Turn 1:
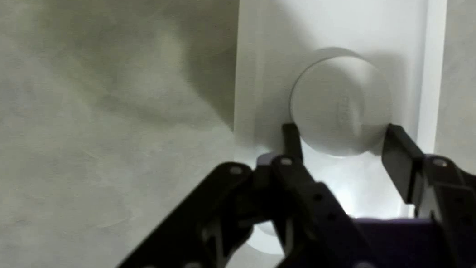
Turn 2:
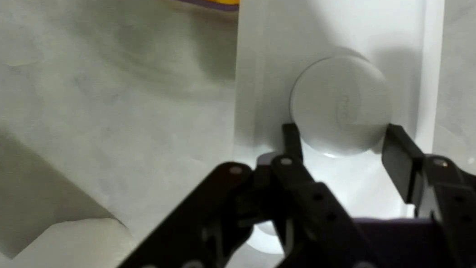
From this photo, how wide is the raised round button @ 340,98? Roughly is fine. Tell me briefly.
In reality, the raised round button @ 340,98 is 53 millimetres wide.

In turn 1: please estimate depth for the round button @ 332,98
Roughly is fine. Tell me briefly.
The distance from the camera to the round button @ 332,98 is 162 millimetres.

